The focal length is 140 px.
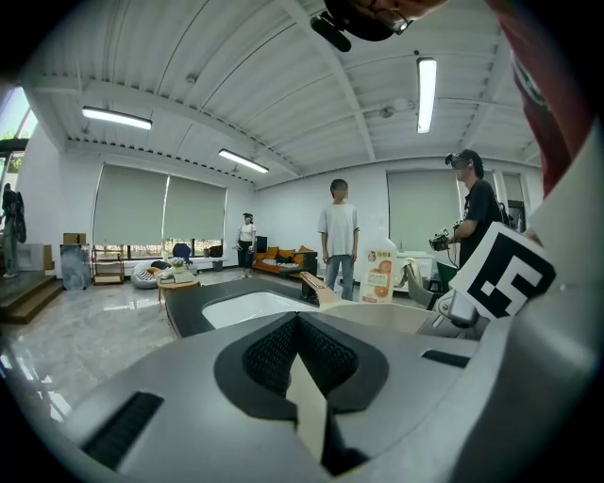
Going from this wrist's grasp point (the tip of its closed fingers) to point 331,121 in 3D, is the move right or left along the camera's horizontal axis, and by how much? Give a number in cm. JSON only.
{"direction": "right", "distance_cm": 49.6}

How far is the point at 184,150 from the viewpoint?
7.514ft

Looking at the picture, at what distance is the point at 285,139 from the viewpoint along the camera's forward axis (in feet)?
7.585

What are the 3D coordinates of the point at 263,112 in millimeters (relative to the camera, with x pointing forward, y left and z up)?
(1655, 525, 1934)

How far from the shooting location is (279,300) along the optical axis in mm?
542

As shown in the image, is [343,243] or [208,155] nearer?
[343,243]

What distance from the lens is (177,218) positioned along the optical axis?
299.6 cm

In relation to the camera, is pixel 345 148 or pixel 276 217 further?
pixel 276 217

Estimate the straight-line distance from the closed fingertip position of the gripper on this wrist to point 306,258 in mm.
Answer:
397

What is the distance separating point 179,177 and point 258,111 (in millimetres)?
2788

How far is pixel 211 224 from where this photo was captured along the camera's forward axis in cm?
376.5

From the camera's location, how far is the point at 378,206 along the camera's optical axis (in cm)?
275.7

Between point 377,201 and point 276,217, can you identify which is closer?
point 377,201

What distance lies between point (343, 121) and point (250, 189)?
3.646 m

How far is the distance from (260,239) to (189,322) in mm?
4000

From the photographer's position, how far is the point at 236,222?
429.0 cm

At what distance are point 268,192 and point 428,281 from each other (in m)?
4.460

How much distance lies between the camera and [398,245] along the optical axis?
2499mm

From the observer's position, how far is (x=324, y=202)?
339.6 centimetres

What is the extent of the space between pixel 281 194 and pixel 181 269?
3312 mm

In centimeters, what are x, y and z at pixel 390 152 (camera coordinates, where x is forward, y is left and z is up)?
(231.8, -184.9, 182.8)

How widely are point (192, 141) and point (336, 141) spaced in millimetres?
2812

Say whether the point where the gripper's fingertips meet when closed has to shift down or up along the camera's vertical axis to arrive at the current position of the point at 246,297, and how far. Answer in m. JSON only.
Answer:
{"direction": "down", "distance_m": 0.165}

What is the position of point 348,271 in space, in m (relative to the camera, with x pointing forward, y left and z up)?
(1.536, -0.558, -0.328)

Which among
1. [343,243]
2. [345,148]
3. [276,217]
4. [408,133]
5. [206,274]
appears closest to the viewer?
[343,243]

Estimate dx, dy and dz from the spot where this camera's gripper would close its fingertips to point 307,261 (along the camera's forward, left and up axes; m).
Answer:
(0.393, -0.021, -0.017)

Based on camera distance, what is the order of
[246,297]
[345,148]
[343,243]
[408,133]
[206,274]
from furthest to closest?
[206,274] → [345,148] → [408,133] → [343,243] → [246,297]
